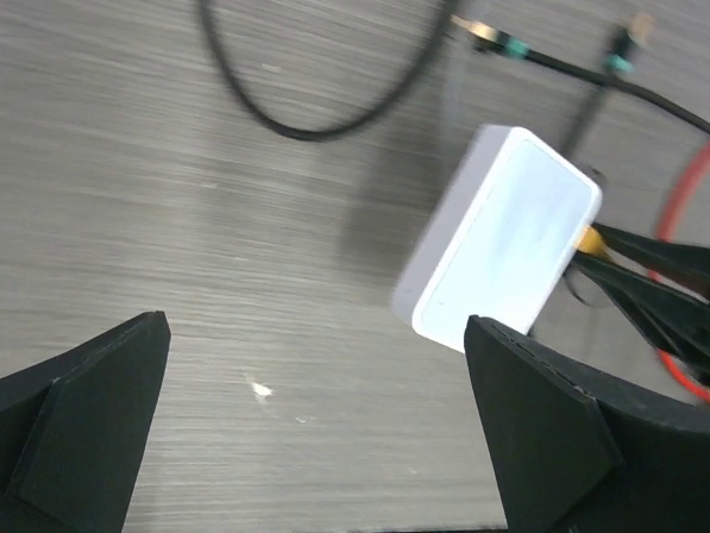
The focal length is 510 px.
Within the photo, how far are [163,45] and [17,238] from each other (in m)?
0.124

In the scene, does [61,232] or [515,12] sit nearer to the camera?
[61,232]

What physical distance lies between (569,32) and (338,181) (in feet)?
0.617

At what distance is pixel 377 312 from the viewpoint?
33.3 centimetres

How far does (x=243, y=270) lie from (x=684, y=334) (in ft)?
0.734

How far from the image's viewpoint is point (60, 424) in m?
0.087

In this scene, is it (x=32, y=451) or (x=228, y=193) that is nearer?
(x=32, y=451)

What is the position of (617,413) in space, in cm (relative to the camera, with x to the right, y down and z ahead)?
(3.9, 2.2, 7.8)

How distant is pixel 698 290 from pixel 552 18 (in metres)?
0.193

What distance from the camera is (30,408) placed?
79 mm

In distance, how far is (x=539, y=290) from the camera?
263 mm

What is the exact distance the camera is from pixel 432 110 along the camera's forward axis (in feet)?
1.049

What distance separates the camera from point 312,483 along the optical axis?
339 mm

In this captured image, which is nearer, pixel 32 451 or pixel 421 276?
pixel 32 451

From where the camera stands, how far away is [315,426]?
332mm

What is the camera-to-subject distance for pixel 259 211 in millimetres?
292

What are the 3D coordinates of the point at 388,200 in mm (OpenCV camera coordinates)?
(20, -41, 320)

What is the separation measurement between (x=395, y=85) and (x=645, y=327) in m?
0.200

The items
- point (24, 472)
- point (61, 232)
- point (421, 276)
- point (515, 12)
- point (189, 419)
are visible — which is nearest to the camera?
point (24, 472)

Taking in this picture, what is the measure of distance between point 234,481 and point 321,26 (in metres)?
0.277

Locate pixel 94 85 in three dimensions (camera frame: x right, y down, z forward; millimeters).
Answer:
(-132, -92, 250)

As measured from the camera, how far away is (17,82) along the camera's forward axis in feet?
0.779

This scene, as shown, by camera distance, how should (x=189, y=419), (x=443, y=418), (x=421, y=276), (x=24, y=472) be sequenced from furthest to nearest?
1. (x=443, y=418)
2. (x=189, y=419)
3. (x=421, y=276)
4. (x=24, y=472)
